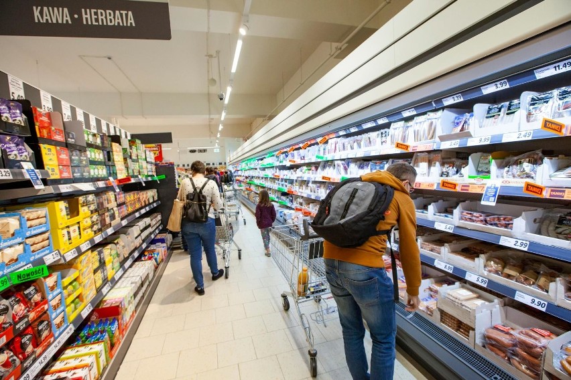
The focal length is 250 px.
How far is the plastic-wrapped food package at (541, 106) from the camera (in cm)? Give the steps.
Endpoints: (539, 93), (539, 121)
Physical span ≈ 16.4 cm
Apparent span = 121 − 93 = 28 px
Distance from the camera = focal length × physical span ÷ apparent span = 250 × 16.4 ÷ 28 = 146.4 cm
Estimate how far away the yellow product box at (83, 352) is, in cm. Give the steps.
Endpoints: (60, 357), (106, 357)
Physical span ≈ 34.6 cm
Apparent span = 106 − 60 = 46 px
Distance from the camera = focal length × physical span ÷ apparent span = 250 × 34.6 ÷ 46 = 188.0 cm
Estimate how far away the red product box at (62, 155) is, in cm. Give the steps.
Endpoints: (61, 146), (64, 165)
Physical span ≈ 14.1 cm
Apparent span = √((64 − 61)² + (165 − 146)²) = 19 px
Distance from the camera = focal length × physical span ÷ apparent span = 250 × 14.1 ÷ 19 = 185.5 cm
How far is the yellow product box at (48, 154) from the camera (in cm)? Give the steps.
Endpoints: (48, 144), (48, 165)
Physical span ≈ 14.1 cm
Apparent span = 165 − 144 = 21 px
Distance from the camera = focal length × physical span ÷ apparent span = 250 × 14.1 ÷ 21 = 167.9 cm
